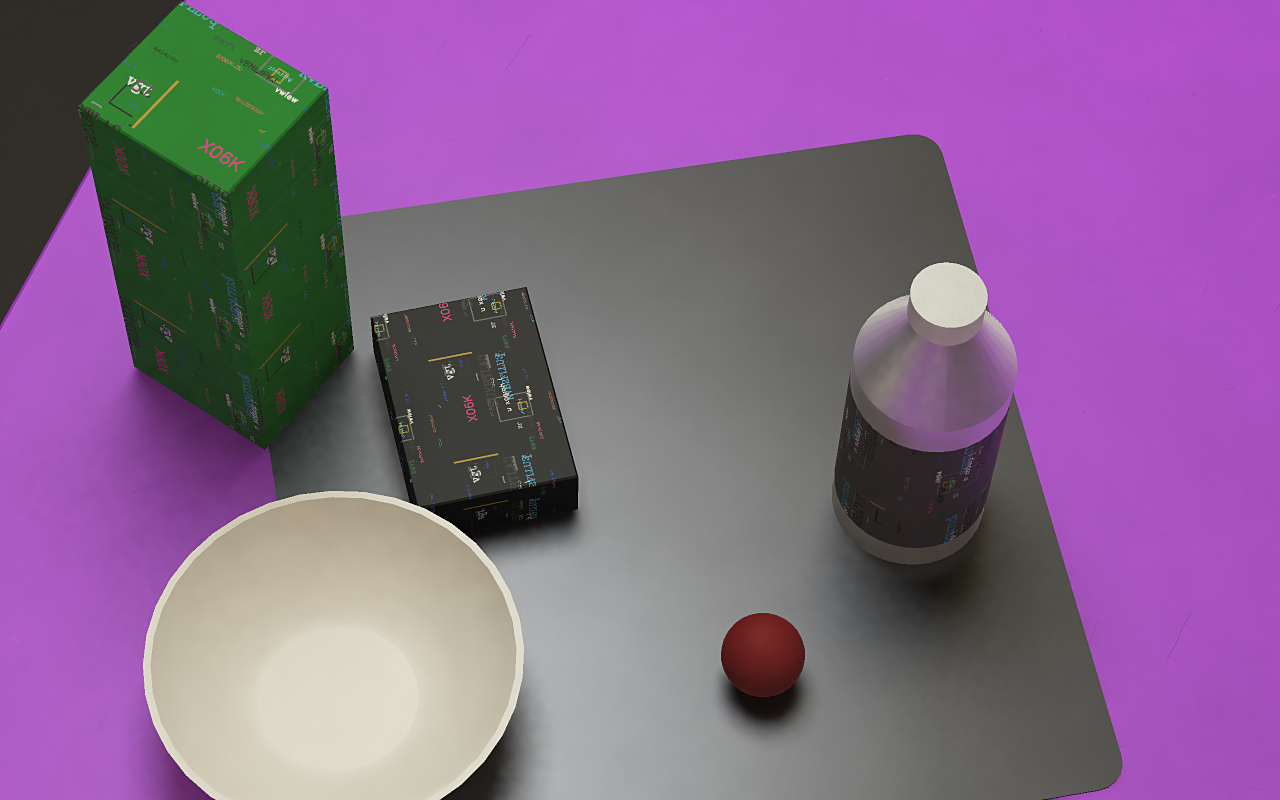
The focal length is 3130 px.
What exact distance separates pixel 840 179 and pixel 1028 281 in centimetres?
9.9

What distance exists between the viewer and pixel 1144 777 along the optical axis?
1283mm

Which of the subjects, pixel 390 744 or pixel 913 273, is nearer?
pixel 390 744

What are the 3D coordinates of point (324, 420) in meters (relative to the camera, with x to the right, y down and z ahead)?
(-0.137, 0.009, 1.359)

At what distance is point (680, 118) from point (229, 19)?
219mm

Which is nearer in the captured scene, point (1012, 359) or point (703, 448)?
point (1012, 359)

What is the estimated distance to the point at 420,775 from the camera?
1.260 metres

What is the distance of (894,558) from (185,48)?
367 millimetres

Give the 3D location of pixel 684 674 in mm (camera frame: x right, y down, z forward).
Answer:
(19, 114, 1300)

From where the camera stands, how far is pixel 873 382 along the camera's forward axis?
1.238 m

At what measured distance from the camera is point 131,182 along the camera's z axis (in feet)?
4.026

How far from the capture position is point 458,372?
4.391 ft

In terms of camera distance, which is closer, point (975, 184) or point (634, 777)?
point (634, 777)

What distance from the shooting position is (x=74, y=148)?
2.552 meters

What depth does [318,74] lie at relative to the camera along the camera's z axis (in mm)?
1456

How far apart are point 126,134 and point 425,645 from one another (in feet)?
0.824

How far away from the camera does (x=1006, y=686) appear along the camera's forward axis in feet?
4.269
